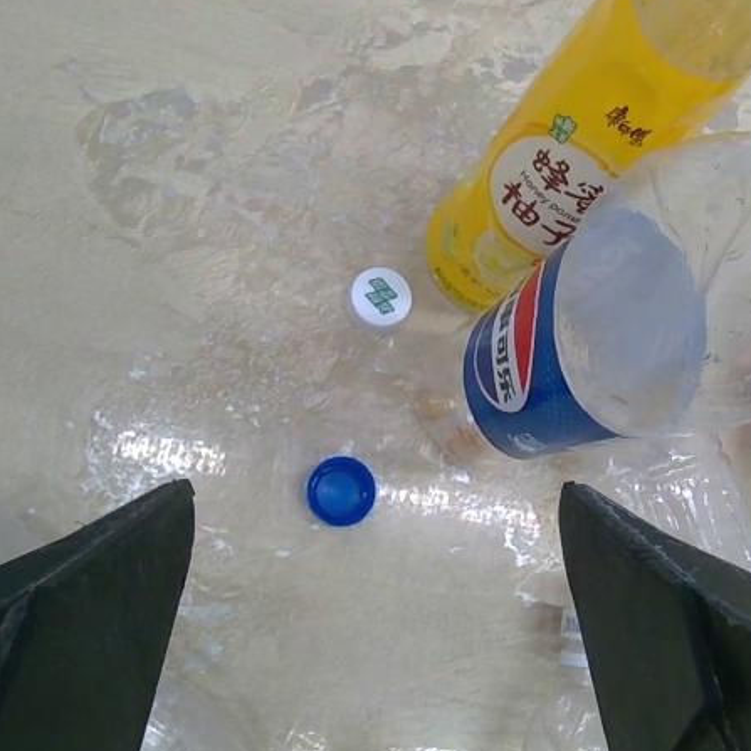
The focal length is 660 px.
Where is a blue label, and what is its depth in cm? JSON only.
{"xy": [525, 409], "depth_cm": 20.6}
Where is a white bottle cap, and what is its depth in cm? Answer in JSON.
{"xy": [378, 296], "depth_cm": 30.4}
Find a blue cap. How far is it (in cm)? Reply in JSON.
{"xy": [341, 489], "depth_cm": 29.2}
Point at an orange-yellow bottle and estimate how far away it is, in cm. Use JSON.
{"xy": [659, 52], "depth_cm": 16.3}
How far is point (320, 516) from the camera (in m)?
0.282
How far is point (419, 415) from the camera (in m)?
0.310
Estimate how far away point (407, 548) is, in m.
0.297
